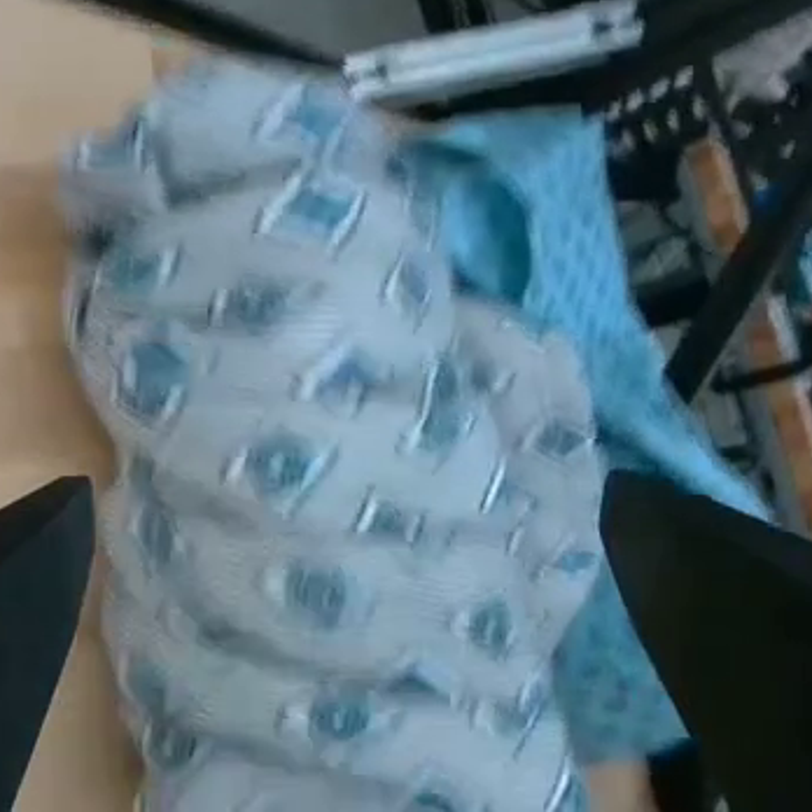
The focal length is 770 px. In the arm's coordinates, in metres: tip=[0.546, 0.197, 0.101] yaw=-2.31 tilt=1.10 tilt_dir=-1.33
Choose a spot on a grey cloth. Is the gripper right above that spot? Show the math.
Grey cloth: pixel (325, 439)
Spot straight below the gripper: (6, 617)
Gap right in the image ≈ 0.025 m
Gap up in the image ≈ 0.030 m
Image right, in the arm's axes = (cos(yaw), sin(yaw)) = (cos(-2.31), sin(-2.31)) = (-0.674, -0.739)
Image up, in the arm's axes = (-sin(yaw), cos(yaw)) = (0.739, -0.674)
Move = gap right × image right + gap up × image up = 0.025 × (-0.674, -0.739) + 0.030 × (0.739, -0.674) = (0.005, -0.039) m
Goal = tip + move = (0.546, 0.197) + (0.005, -0.039) = (0.551, 0.158) m
Length of the move = √(0.005² + (-0.039)²) = 0.039 m
Lined up (within 0.02 m)? 0.039 ≥ 0.02, so no
